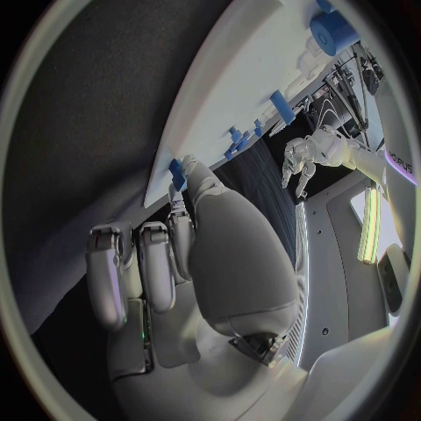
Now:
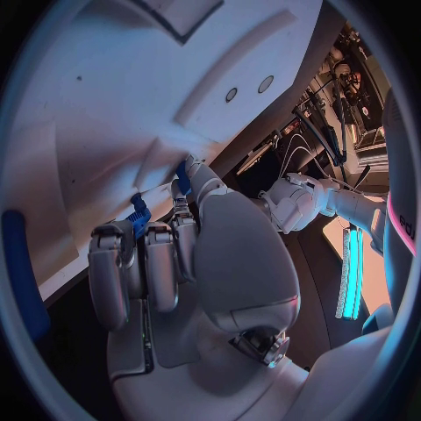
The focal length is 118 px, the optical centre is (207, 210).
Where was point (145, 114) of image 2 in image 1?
[283, 91]
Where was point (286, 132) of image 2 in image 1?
[317, 96]
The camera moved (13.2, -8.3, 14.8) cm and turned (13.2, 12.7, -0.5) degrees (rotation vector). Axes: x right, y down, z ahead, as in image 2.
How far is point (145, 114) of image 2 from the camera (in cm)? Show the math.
Match in image 1: (283, 91)
Lens distortion: too large to triangulate
Depth ≈ 5.3 cm
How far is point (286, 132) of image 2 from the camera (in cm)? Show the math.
Match in image 1: (317, 96)
Lens distortion: too large to triangulate
Depth ≈ 108.4 cm
